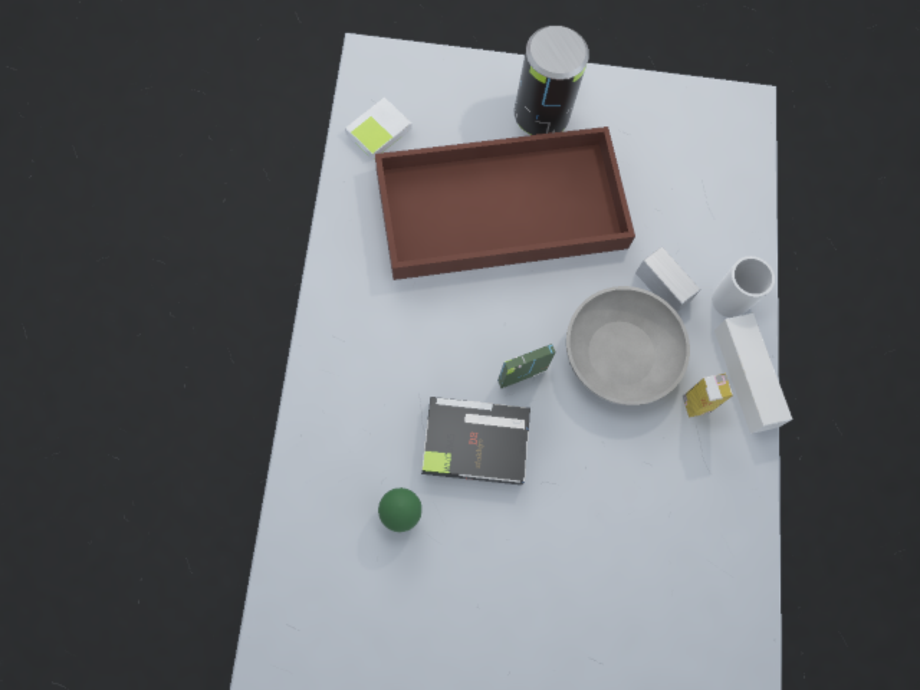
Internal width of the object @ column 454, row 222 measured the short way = 4.9 in
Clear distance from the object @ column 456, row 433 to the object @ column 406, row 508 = 0.9 in
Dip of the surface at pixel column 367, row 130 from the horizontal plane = 0°
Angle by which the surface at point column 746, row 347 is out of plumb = 90°
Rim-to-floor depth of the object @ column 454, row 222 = 1.1 in
